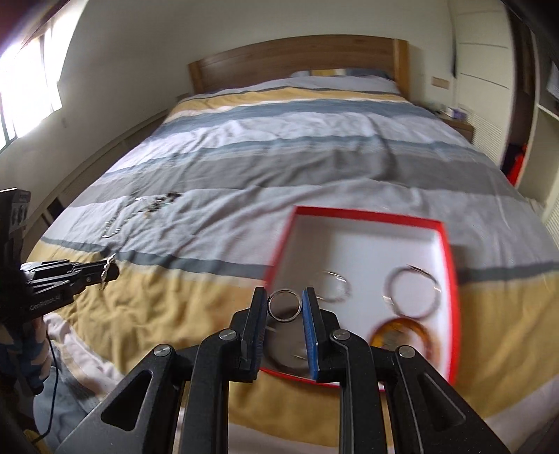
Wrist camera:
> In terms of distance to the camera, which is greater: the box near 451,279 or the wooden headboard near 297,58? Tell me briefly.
The wooden headboard is deeper.
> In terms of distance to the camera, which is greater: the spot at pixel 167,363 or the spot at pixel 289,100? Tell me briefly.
The spot at pixel 289,100 is deeper.
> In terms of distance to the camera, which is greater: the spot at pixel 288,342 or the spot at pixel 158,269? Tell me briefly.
The spot at pixel 158,269 is deeper.
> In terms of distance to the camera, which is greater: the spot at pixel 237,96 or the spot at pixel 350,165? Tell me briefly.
The spot at pixel 237,96 is deeper.
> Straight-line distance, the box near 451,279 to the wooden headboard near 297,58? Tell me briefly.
Just about 178.5 centimeters.
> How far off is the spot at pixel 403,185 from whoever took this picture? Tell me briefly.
Its depth is about 34.3 centimeters.
